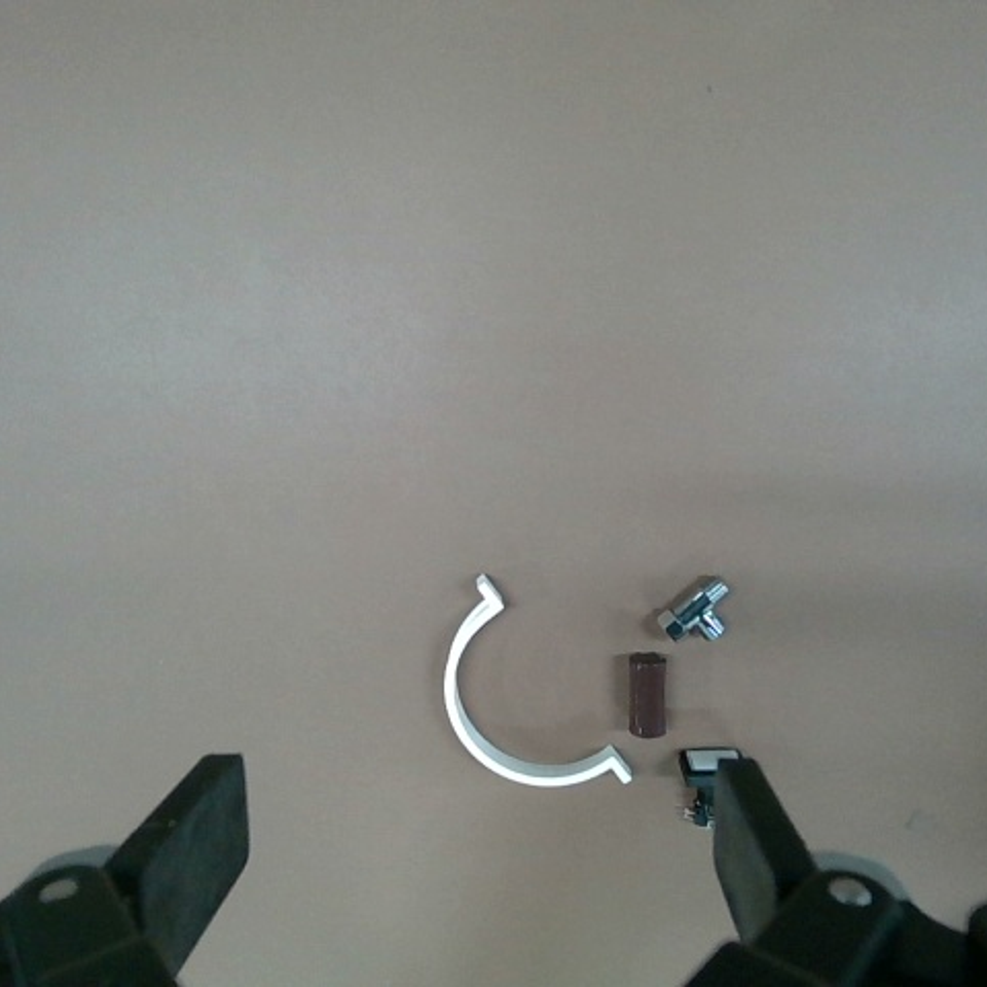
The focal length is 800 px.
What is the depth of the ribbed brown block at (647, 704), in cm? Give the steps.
Physical span ~ 6.9 cm
Opposite edges: (647, 652), (647, 739)
Span in the image = 739 - 652 = 87 px
Depth = focal length * physical span / span in the image = 800 * 6.9 / 87 = 63.4 cm
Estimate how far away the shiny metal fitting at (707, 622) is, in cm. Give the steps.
Physical span ~ 4.3 cm
Opposite edges: (686, 596), (719, 638)
Span in the image = sqrt((719 - 686)**2 + (638 - 596)**2) = 53 px
Depth = focal length * physical span / span in the image = 800 * 4.3 / 53 = 64.9 cm
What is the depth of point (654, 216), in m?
0.60
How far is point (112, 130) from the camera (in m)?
0.58
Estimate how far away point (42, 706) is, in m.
0.64
